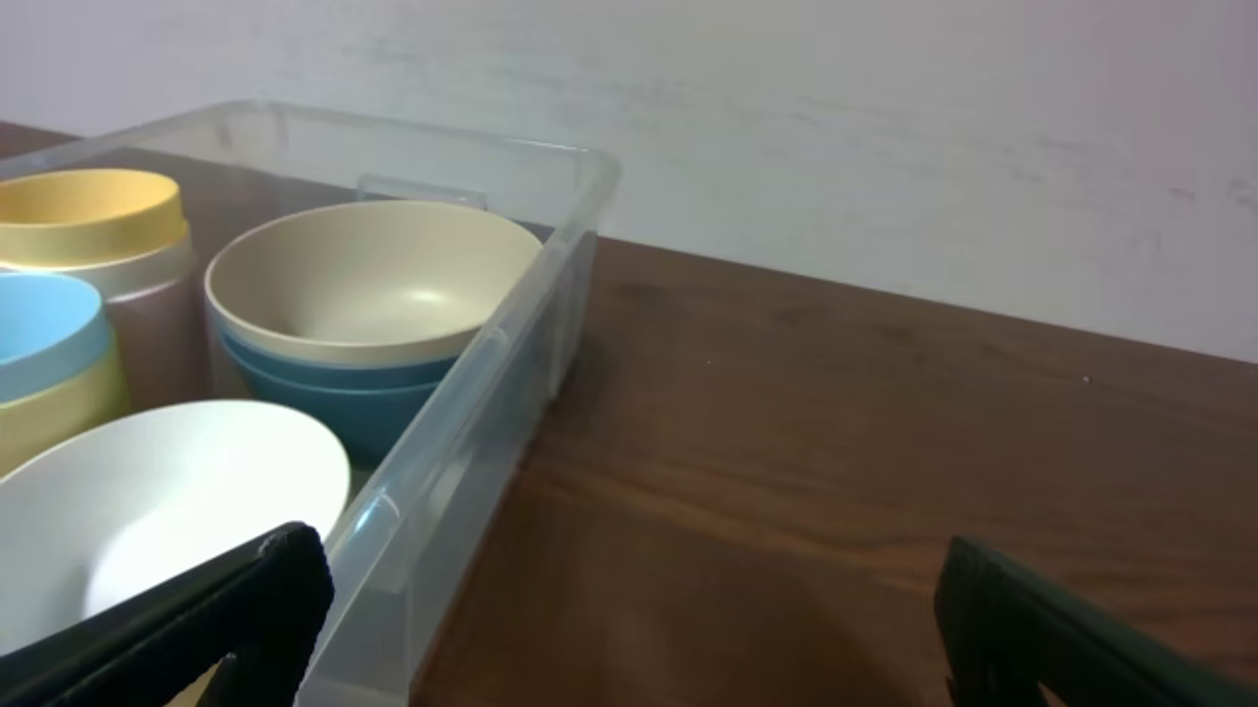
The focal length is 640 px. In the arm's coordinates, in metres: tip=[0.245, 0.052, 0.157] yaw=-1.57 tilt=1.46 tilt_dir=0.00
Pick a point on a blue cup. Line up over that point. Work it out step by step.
Blue cup: pixel (54, 325)
Going straight down, the gripper lands: below the picture
Gap right in the picture ≈ -0.228 m
Gap up in the picture ≈ 0.158 m
Picture right, in the arm's axes = (cos(yaw), sin(yaw)) = (cos(-1.57), sin(-1.57)) = (0.001, -1.000)
Picture up, in the arm's axes = (-sin(yaw), cos(yaw)) = (1.000, 0.001)
Move = gap right · picture right + gap up · picture up = -0.228 · (0.001, -1.000) + 0.158 · (1.000, 0.001) = (0.158, 0.228) m
Target = tip + move = (0.245, 0.052) + (0.158, 0.228) = (0.403, 0.280) m
Length of the move = √(0.158² + 0.228²) = 0.277 m
Lined up to begin with (within 0.02 m)? 0.277 ≥ 0.02, so no
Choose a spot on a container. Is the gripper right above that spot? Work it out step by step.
Container: pixel (264, 160)
Going straight down, the gripper lands: below the picture
Gap right in the picture ≈ -0.242 m
Gap up in the picture ≈ 0.363 m
Picture right, in the arm's axes = (cos(yaw), sin(yaw)) = (cos(-1.57), sin(-1.57)) = (0.001, -1.000)
Picture up, in the arm's axes = (-sin(yaw), cos(yaw)) = (1.000, 0.001)
Move = gap right · picture right + gap up · picture up = -0.242 · (0.001, -1.000) + 0.363 · (1.000, 0.001) = (0.363, 0.242) m
Target = tip + move = (0.245, 0.052) + (0.363, 0.242) = (0.608, 0.294) m
Length of the move = √(0.363² + 0.242²) = 0.436 m
Lined up (within 0.02 m)? 0.436 ≥ 0.02, so no
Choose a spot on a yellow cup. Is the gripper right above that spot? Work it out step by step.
Yellow cup: pixel (85, 401)
Going straight down, the gripper lands: below the picture
Gap right in the picture ≈ -0.210 m
Gap up in the picture ≈ 0.139 m
Picture right, in the arm's axes = (cos(yaw), sin(yaw)) = (cos(-1.57), sin(-1.57)) = (0.001, -1.000)
Picture up, in the arm's axes = (-sin(yaw), cos(yaw)) = (1.000, 0.001)
Move = gap right · picture right + gap up · picture up = -0.210 · (0.001, -1.000) + 0.139 · (1.000, 0.001) = (0.139, 0.210) m
Target = tip + move = (0.245, 0.052) + (0.139, 0.210) = (0.384, 0.262) m
Length of the move = √(0.139² + 0.210²) = 0.252 m
Lined up (within 0.02 m)? 0.252 ≥ 0.02, so no
